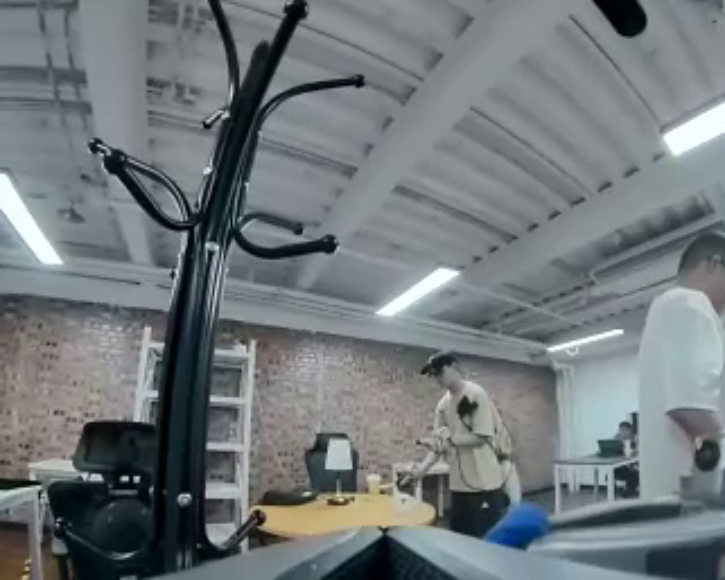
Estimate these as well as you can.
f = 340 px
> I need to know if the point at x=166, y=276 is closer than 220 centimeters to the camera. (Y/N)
N
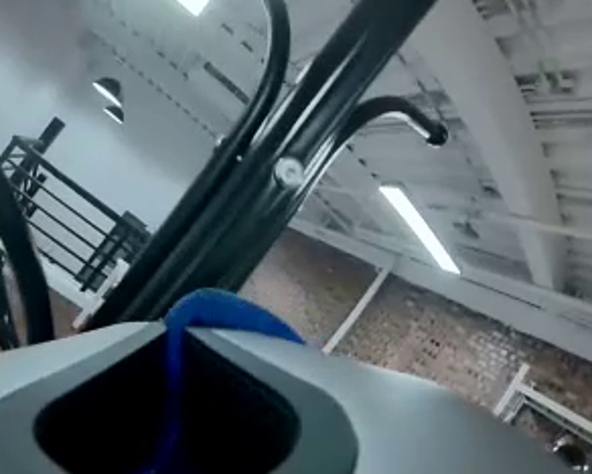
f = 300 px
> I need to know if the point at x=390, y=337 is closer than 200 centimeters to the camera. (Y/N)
N
